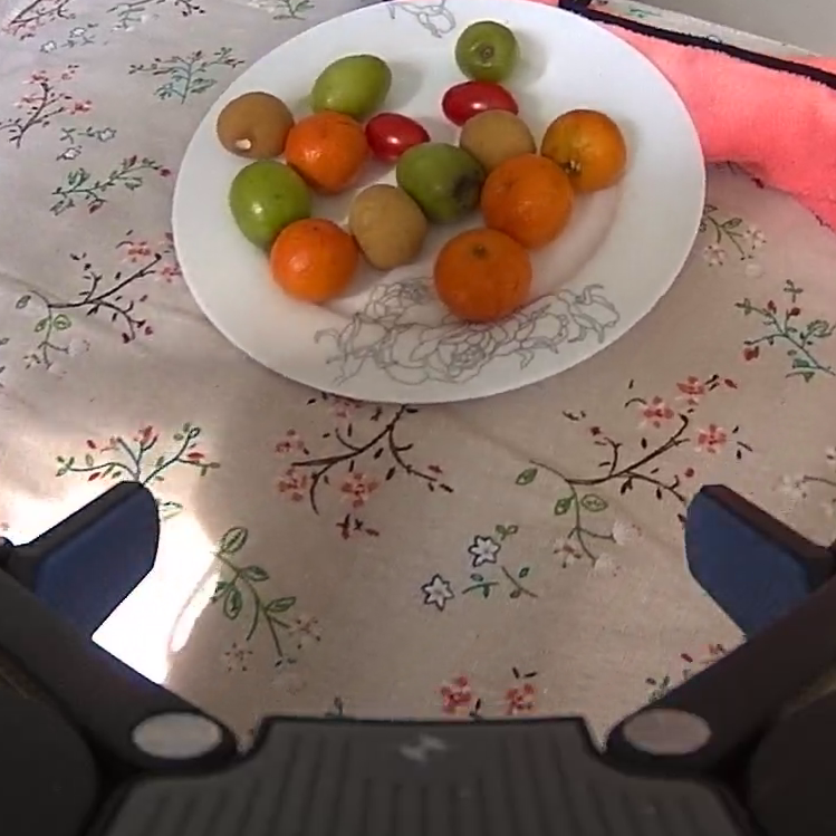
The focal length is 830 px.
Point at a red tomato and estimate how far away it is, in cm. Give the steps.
Position in the image: (472, 97)
Edges: (442, 107), (510, 93)
Span in pixels = sqrt((510 - 442)^2 + (107 - 93)^2) = 69 px
Physical span ≈ 2.8 cm
Distance from the camera = focal length * physical span / span in pixels = 830 * 2.8 / 69 = 33.7 cm
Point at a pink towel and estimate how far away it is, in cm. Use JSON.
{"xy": [813, 127], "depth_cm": 29.6}
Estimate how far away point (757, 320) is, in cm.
29.2
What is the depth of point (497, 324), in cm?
27.9
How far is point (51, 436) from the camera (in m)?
0.27
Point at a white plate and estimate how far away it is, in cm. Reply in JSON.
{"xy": [378, 344], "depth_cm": 28.1}
